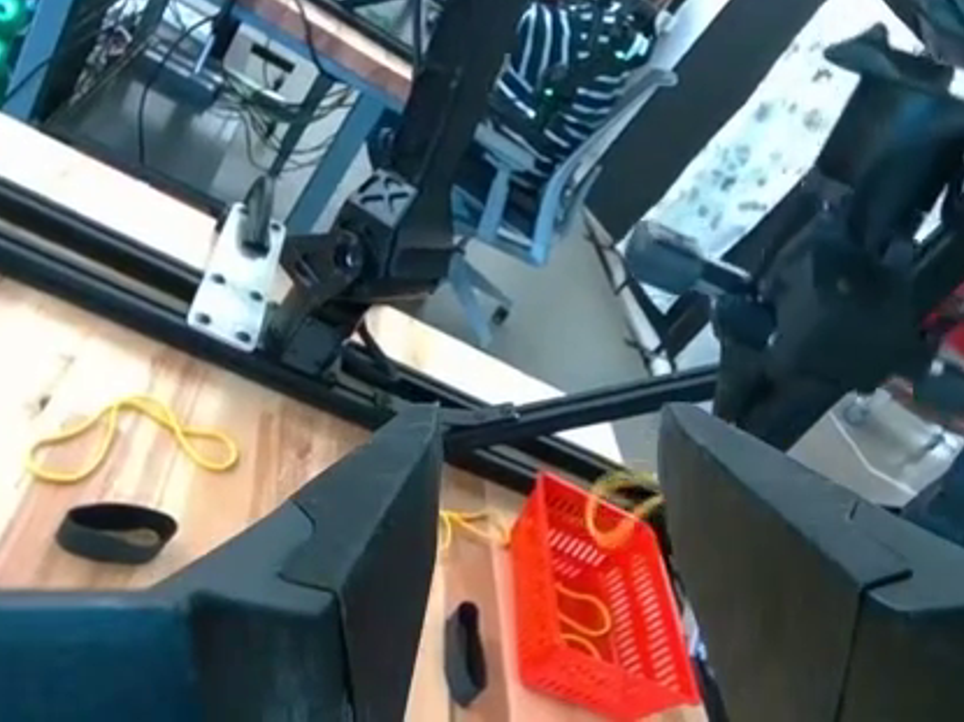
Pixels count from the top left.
Give me the side offset to the red basket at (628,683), measured from the fingertips. Report lengths in millimetres. A rough figure will do. Digits only. Use signs: + is right. 72
From what the wrist cam shows, up or down to be dead-on the red basket? down
How far forward must the end effector still travel before its fingertips draw level with the red basket? Report lengths in millimetres. A rough figure will do. Digits only. 252
